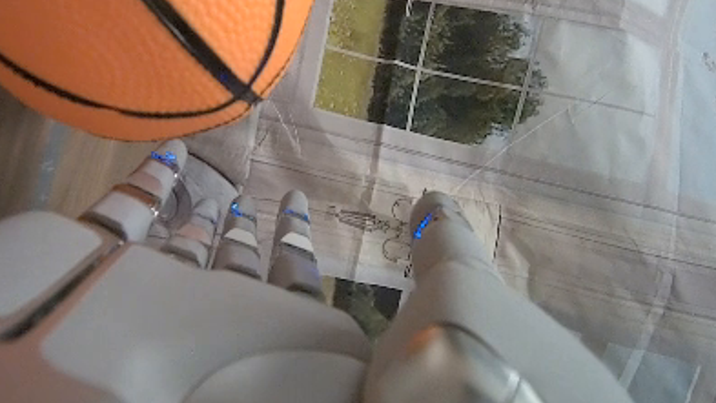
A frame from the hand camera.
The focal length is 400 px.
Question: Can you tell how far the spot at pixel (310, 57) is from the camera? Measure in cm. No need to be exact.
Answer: 50 cm from the camera.

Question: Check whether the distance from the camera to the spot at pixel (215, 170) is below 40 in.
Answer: yes

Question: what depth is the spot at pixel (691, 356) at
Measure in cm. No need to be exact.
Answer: I'd estimate 60 cm.

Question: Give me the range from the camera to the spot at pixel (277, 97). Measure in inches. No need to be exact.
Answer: It's 20 in away.

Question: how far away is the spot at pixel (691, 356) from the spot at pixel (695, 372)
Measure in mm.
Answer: Roughly 21 mm.

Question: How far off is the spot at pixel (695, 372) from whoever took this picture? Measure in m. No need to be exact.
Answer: Maybe 0.61 m.

